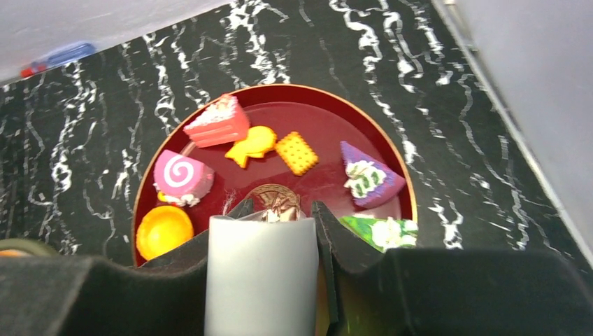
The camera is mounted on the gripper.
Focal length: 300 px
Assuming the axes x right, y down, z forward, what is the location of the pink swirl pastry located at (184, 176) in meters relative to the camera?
(-0.122, 0.006, 0.328)
